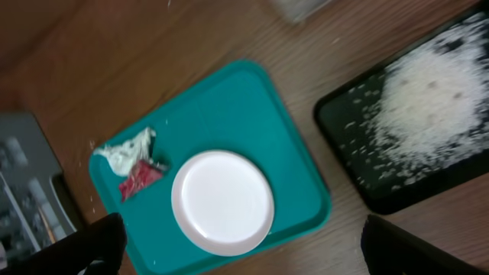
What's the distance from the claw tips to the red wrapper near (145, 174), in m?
0.411 metres

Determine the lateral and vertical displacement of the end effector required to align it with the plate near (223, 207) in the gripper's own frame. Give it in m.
0.036 metres to the left; 0.231 metres down

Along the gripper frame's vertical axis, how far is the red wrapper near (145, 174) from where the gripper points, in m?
0.185 metres down

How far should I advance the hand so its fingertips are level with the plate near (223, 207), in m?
0.282 metres

